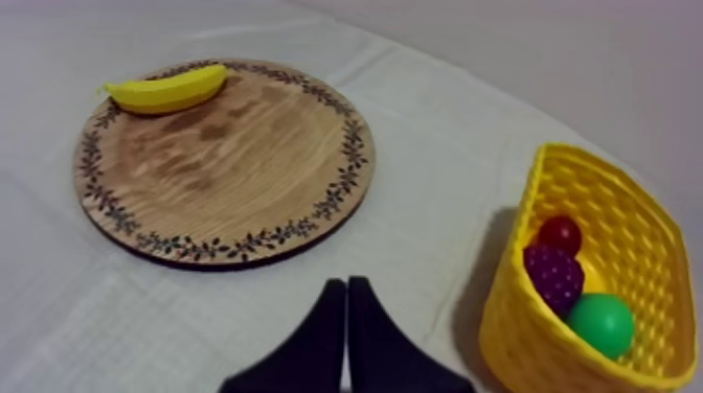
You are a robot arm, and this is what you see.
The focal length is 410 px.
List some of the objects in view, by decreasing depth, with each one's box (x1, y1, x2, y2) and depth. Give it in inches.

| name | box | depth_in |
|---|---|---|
| yellow toy banana | [105, 65, 227, 115] | 15.6 |
| round wooden board | [73, 59, 375, 268] | 14.6 |
| red ball | [538, 215, 582, 256] | 14.3 |
| yellow basket | [479, 144, 698, 393] | 13.9 |
| purple toy grapes | [523, 245, 585, 318] | 12.1 |
| green ball | [567, 294, 635, 360] | 11.1 |

